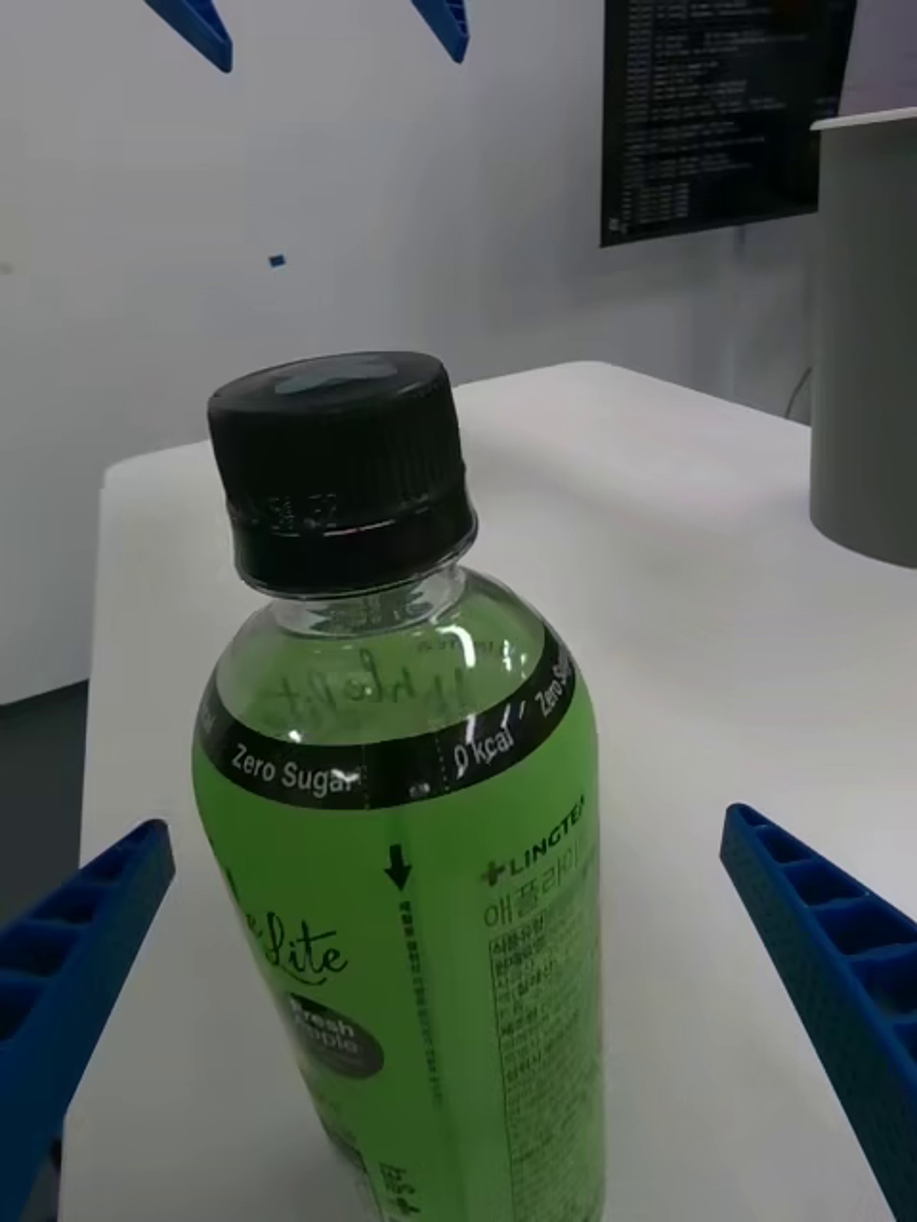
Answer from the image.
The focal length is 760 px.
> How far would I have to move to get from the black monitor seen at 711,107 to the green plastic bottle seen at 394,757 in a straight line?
1704 millimeters
